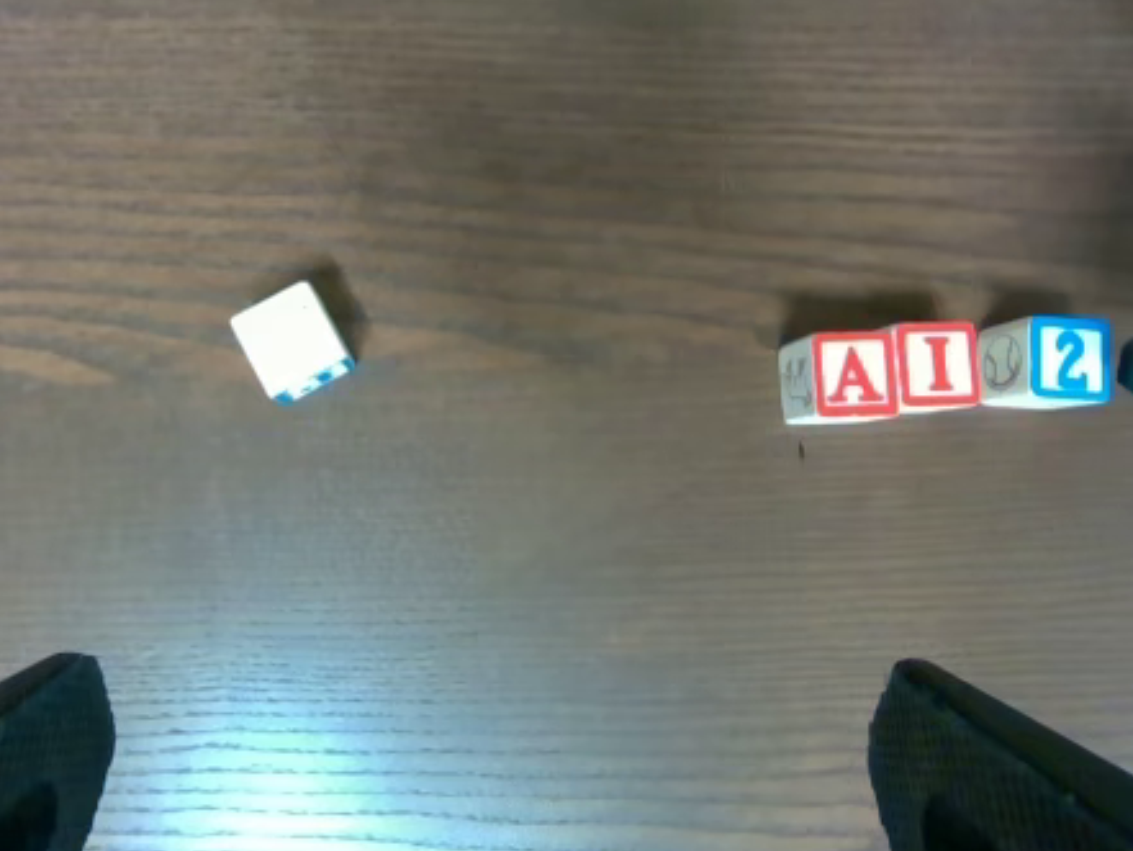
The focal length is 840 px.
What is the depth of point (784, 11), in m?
0.333
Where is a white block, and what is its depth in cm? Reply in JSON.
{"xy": [841, 389], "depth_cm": 28.8}
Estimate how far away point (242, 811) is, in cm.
29.5
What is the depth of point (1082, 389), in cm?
28.5
